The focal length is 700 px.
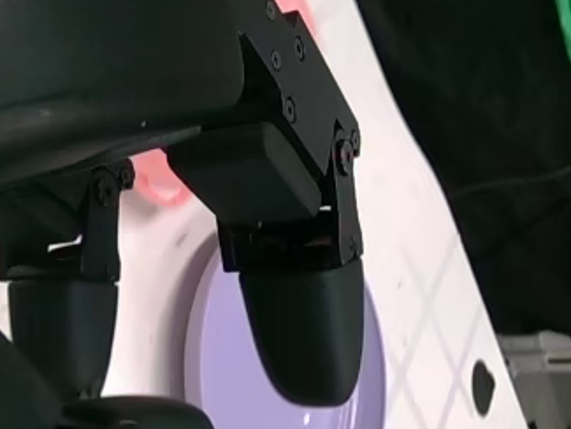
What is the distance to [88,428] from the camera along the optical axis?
0.341ft

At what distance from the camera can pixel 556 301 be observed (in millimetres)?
1060

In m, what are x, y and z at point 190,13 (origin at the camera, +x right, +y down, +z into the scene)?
(-0.012, -0.025, 0.088)

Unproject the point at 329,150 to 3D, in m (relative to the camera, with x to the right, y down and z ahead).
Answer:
(0.009, -0.012, 0.141)

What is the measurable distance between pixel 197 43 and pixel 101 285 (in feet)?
0.24

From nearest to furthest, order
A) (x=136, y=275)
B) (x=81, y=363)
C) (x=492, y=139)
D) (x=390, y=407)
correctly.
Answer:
(x=81, y=363) < (x=136, y=275) < (x=390, y=407) < (x=492, y=139)

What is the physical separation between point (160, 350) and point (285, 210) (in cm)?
22.5

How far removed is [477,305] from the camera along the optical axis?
0.74m

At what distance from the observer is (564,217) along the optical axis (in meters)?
0.98

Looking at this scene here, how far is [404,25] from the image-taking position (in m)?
0.91

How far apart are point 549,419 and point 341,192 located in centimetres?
357.3

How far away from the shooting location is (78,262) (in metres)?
0.14

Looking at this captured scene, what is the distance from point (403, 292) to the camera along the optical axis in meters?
0.59

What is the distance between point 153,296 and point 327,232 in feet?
0.72

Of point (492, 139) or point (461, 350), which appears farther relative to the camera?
point (492, 139)

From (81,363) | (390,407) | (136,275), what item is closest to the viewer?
(81,363)

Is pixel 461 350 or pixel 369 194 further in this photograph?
pixel 461 350

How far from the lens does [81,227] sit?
0.14 meters

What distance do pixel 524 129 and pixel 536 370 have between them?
44.3 centimetres

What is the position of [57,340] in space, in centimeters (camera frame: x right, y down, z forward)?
(-4.5, 2.5, 13.5)

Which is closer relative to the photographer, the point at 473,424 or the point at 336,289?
the point at 336,289

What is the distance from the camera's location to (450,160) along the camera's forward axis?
3.216 feet

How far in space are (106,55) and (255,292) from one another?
0.255 feet
